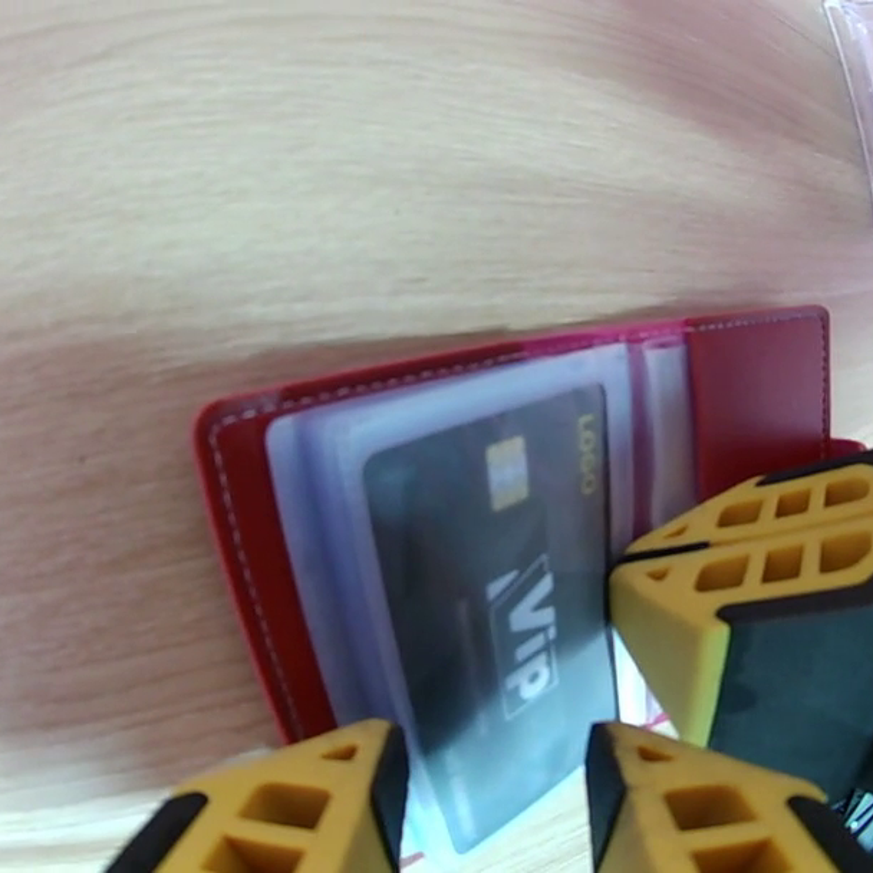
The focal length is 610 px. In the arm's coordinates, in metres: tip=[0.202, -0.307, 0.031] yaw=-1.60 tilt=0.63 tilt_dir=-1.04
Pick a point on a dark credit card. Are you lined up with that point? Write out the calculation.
Dark credit card: at (490, 507)
Going straight down, the gripper lands at: (461, 709)
Error right in the image: about 0.007 m
Error up in the image: about 0.036 m
Image right, in the arm's axes = (cos(yaw), sin(yaw)) = (cos(-1.60), sin(-1.60)) = (-0.029, -1.000)
Image up, in the arm's axes = (-sin(yaw), cos(yaw)) = (1.000, -0.029)
Move = error right * image right + error up * image up = 0.007 * (-0.029, -1.000) + 0.036 * (1.000, -0.029) = (0.036, -0.008) m
New position = tip + move = (0.202, -0.307) + (0.036, -0.008) = (0.238, -0.315) m
Distance to move = sqrt(0.036^2 + (-0.008)^2) = 0.037 m
Lined up (within 0.02 m)? 0.037 >= 0.02, so no
